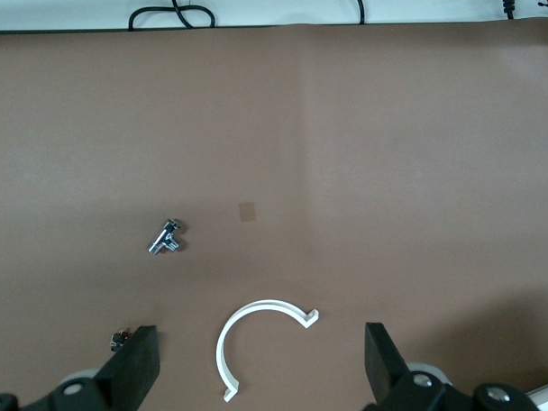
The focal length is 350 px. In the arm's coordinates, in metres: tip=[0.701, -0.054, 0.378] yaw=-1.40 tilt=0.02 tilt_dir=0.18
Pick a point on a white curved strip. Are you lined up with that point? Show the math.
White curved strip: at (286, 307)
Spot straight below the gripper: (279, 221)
Error right in the picture ≈ 0.007 m
Error up in the picture ≈ -0.132 m
Picture right, in the arm's axes = (cos(yaw), sin(yaw)) = (cos(-1.40), sin(-1.40)) = (0.170, -0.985)
Picture up, in the arm's axes = (-sin(yaw), cos(yaw)) = (0.985, 0.170)
Move = error right × picture right + error up × picture up = 0.007 × (0.170, -0.985) + (-0.132) × (0.985, 0.170) = (-0.129, -0.029) m
Goal = tip + move = (0.701, -0.054) + (-0.129, -0.029) = (0.572, -0.083) m
Distance to move = √((-0.129)² + (-0.029)²) = 0.132 m
Lined up (within 0.02 m)? 0.132 ≥ 0.02, so no
